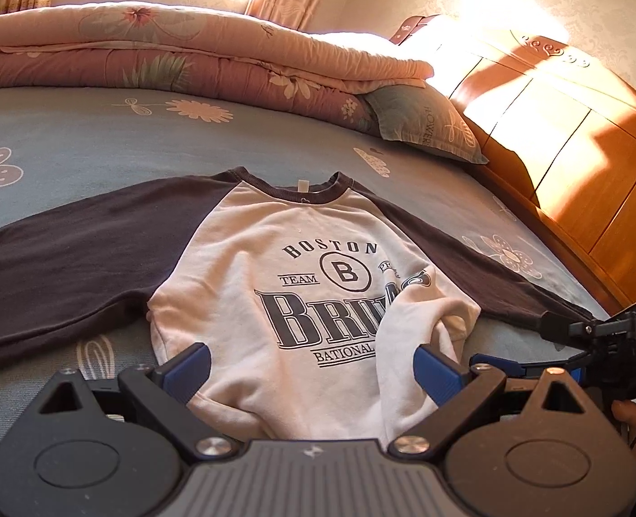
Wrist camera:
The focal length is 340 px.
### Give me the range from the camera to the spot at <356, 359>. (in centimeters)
roughly 27.4 centimeters

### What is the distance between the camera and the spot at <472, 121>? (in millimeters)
roughly 1067 millimeters

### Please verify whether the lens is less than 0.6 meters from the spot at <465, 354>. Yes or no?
yes

